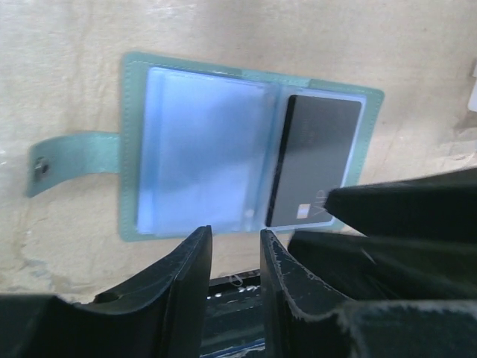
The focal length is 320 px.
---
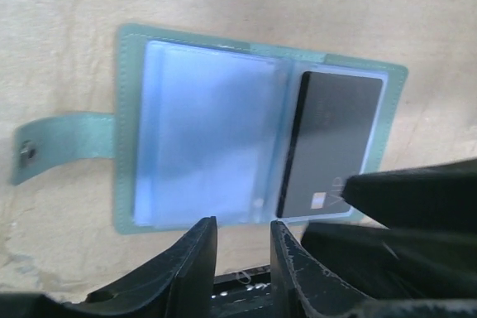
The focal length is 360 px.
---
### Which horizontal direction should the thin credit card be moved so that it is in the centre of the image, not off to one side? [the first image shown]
left

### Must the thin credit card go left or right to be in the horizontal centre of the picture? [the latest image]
left

